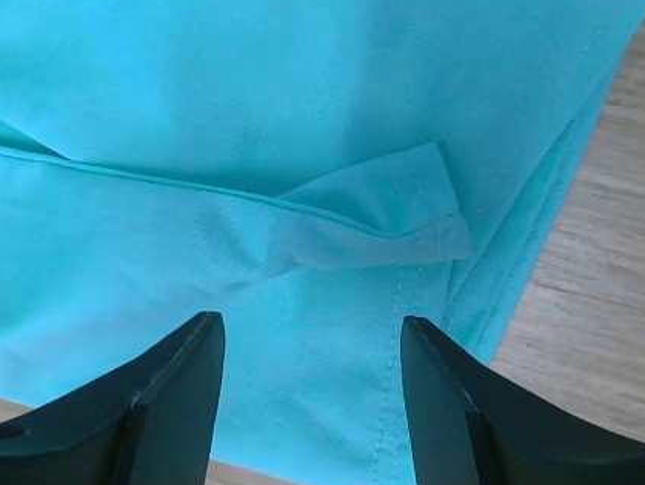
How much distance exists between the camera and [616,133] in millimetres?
174

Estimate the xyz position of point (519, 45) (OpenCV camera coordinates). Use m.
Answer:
(0.056, -0.056, 0.172)

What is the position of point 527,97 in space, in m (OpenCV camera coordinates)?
(0.059, -0.042, 0.174)

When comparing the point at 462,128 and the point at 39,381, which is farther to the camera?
the point at 39,381

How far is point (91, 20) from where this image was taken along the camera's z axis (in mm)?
196

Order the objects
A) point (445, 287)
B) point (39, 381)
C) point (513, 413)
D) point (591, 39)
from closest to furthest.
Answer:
1. point (513, 413)
2. point (591, 39)
3. point (445, 287)
4. point (39, 381)

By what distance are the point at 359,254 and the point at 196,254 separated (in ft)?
0.179

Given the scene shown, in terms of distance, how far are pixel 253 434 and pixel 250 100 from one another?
0.374 feet

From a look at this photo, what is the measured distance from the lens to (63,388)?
0.223 metres

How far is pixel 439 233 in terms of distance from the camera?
0.178 meters

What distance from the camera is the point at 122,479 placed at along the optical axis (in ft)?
0.242

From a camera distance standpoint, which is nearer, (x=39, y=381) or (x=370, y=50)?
(x=370, y=50)

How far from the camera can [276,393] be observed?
0.206m

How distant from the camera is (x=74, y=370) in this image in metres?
0.218

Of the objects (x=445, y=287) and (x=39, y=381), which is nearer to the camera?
(x=445, y=287)

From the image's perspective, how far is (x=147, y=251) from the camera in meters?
0.200

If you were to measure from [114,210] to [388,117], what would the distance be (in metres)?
0.095

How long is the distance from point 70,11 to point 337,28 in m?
0.089

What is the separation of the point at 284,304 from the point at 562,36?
11.6 centimetres

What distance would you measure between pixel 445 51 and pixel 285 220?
6.8 centimetres

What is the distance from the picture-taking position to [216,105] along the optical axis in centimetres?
19.3

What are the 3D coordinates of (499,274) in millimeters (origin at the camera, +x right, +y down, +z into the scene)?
(55, 10, 187)

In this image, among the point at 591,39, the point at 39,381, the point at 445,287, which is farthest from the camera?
the point at 39,381
